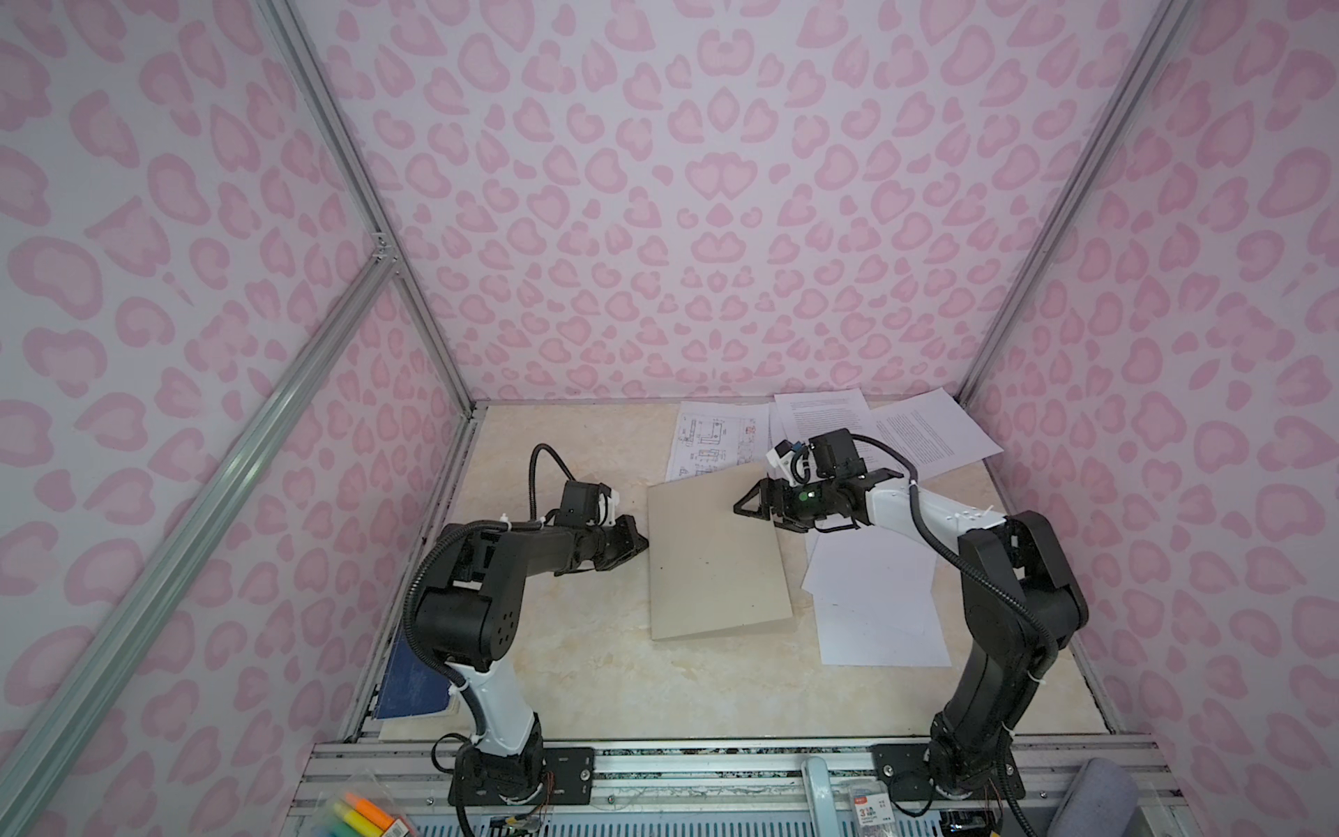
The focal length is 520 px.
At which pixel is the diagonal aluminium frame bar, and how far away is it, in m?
(158, 572), 0.533 m
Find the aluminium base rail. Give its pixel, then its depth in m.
(667, 786), 0.740 m
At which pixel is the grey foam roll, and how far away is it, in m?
(1103, 796), 0.700 m
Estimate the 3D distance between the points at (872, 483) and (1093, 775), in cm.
50.9
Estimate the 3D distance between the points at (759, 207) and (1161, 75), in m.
0.587
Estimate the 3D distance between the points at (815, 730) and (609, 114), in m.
1.006
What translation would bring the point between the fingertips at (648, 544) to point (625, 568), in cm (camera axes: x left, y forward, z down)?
3.7, -4.8, 3.5
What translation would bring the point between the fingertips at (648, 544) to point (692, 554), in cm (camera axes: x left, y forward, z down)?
-8.4, -2.0, 1.6
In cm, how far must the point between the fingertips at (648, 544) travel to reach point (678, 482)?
16.0
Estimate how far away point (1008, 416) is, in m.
1.116
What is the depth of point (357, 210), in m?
0.879
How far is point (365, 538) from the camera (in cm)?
91.3
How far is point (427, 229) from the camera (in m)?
0.945
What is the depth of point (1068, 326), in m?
0.943
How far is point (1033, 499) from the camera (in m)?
1.042
